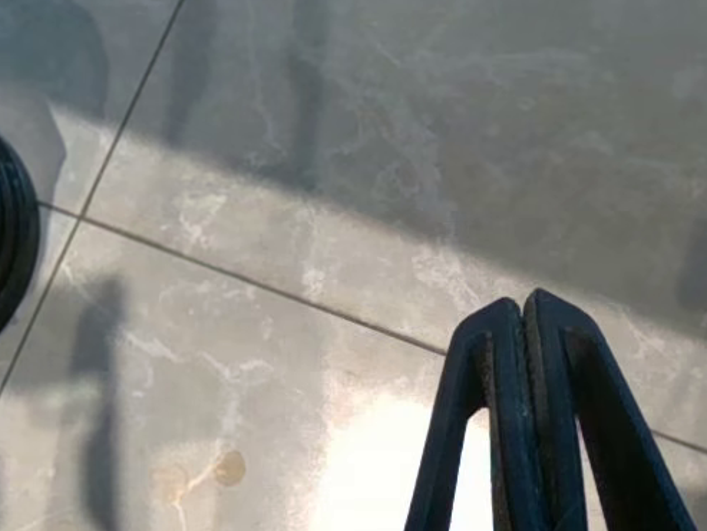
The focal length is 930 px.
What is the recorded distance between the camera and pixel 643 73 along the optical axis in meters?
0.68

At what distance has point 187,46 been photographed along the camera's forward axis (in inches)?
29.52

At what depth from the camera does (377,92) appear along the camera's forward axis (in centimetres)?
71.3

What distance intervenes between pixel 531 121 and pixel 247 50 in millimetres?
226

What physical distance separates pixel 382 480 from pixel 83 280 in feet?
0.89

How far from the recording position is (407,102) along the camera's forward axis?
0.71 meters

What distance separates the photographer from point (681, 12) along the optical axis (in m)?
0.69

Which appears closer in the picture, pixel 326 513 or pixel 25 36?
pixel 326 513

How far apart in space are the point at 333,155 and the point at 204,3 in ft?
0.54

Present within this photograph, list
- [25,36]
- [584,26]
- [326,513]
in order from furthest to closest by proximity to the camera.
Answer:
1. [25,36]
2. [584,26]
3. [326,513]

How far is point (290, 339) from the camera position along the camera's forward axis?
674 millimetres

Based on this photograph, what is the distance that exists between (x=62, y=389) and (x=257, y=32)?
308 mm

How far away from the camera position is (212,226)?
0.71m

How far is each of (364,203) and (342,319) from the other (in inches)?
3.49

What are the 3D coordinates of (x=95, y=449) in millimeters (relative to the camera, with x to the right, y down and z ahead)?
(-185, 135, 679)

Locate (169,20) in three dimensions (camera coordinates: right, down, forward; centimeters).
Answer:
(-13.9, -18.7, 75.8)

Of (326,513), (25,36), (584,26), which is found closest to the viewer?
(326,513)

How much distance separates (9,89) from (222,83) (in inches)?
6.76

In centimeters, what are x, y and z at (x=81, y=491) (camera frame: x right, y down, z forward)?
(-19.4, 16.5, 67.2)

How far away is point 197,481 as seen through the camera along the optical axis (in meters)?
0.66

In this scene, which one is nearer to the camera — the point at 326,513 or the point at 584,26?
the point at 326,513

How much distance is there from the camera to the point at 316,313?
2.216 ft
